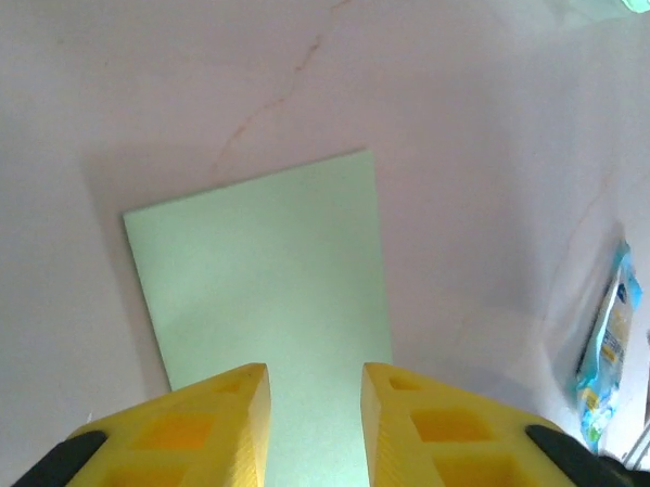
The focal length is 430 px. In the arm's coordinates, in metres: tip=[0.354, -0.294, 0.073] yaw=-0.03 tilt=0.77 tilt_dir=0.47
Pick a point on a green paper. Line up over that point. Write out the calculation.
Green paper: at (259, 270)
Going straight down, the gripper lands at: (202, 323)
Error right in the picture ≈ 0.022 m
Error up in the picture ≈ 0.015 m
Picture right, in the arm's axes = (cos(yaw), sin(yaw)) = (cos(-0.03), sin(-0.03)) = (1.000, -0.030)
Picture up, in the arm's axes = (-sin(yaw), cos(yaw)) = (0.030, 1.000)
Move = error right × picture right + error up × picture up = 0.022 × (1.000, -0.030) + 0.015 × (0.030, 1.000) = (0.022, 0.014) m
New position = tip + move = (0.354, -0.294) + (0.022, 0.014) = (0.376, -0.280) m
Distance to move = √(0.022² + 0.014²) = 0.026 m
Lined up to begin with (within 0.02 m)? 0.026 ≥ 0.02, so no
